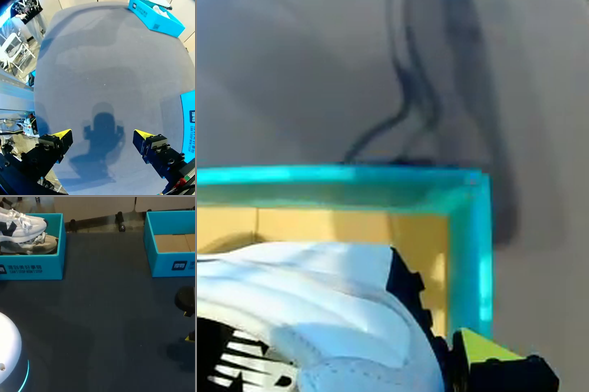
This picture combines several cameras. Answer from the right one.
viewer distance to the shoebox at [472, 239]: 18.0 cm
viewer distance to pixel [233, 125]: 34.5 cm
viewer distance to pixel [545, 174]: 31.4 cm
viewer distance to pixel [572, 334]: 28.2 cm
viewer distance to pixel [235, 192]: 23.2 cm
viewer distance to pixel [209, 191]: 22.8 cm
